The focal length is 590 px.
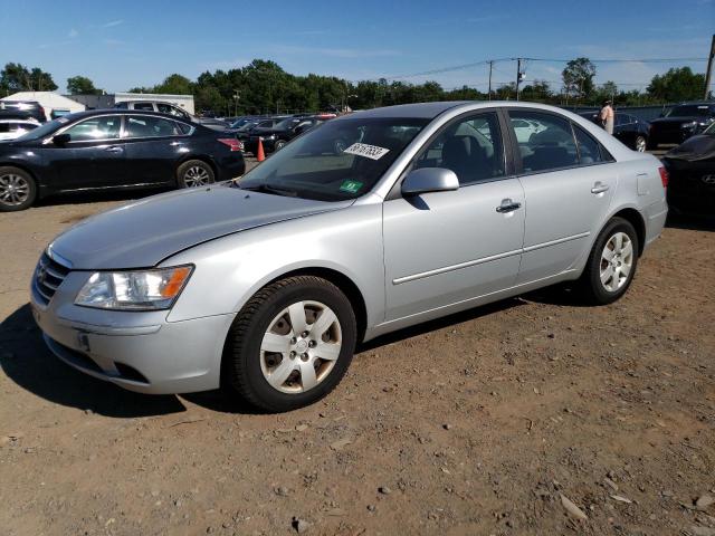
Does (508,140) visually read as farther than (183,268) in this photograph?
Yes

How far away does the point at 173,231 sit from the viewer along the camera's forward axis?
120 inches

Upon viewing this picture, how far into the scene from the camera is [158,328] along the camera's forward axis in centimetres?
268

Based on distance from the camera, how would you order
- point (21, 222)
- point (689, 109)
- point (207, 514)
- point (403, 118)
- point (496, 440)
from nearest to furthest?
point (207, 514) → point (496, 440) → point (403, 118) → point (21, 222) → point (689, 109)

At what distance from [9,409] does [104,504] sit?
3.69ft

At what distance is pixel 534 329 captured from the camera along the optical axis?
166 inches

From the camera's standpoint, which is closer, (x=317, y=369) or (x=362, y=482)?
(x=362, y=482)

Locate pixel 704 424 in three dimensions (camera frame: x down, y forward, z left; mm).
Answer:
(788, 2979, -1741)

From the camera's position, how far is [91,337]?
9.05ft

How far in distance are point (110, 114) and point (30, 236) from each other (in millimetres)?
2933

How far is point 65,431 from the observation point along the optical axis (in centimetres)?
296

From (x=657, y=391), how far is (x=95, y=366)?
300cm

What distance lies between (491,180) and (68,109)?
63840 millimetres

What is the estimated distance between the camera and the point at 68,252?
3.09 metres

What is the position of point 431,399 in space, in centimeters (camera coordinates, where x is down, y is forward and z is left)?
(72, 326, -41)

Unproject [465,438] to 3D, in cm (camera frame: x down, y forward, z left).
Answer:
(82, 287, -52)

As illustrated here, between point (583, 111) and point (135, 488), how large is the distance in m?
25.0

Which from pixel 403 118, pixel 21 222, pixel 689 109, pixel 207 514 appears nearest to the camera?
pixel 207 514

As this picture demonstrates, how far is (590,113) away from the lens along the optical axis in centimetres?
2178

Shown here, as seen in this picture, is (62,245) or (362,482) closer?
(362,482)

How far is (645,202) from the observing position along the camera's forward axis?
472 cm

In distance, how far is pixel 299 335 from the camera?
3.03 metres

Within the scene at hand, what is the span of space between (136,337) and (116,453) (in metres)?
0.58
